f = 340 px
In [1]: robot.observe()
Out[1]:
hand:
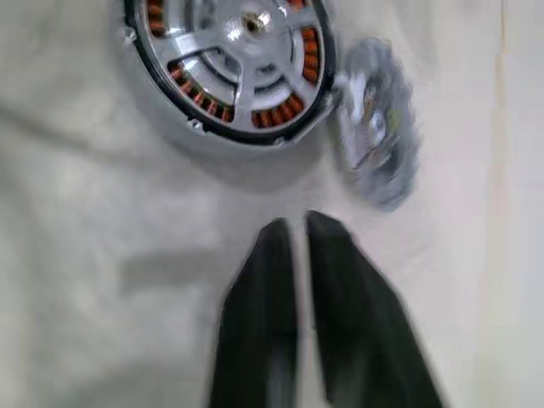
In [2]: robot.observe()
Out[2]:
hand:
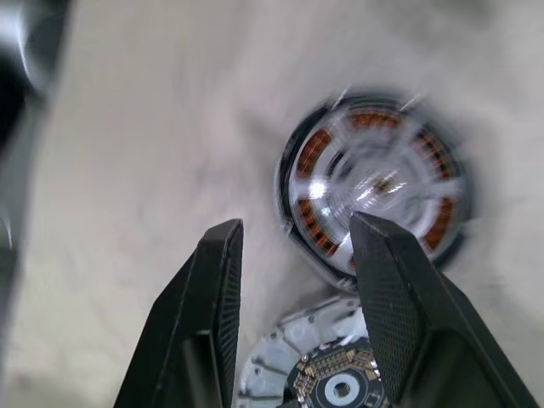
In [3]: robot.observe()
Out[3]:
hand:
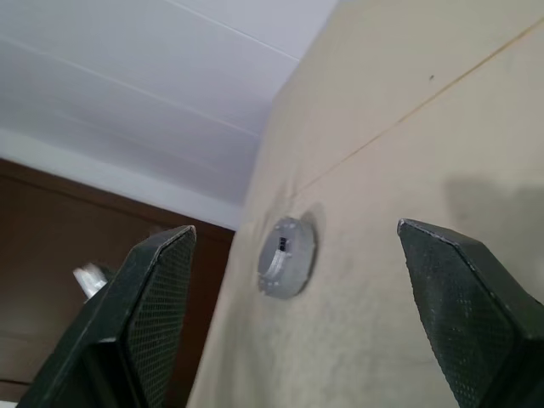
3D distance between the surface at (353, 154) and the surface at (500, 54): 5.5 in
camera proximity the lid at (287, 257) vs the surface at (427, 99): the surface at (427, 99)
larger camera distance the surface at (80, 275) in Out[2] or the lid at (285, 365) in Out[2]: the surface at (80, 275) in Out[2]
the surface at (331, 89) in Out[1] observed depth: 5.3 in
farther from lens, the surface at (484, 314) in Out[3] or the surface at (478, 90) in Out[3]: the surface at (478, 90) in Out[3]
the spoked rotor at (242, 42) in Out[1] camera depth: 4.5 in
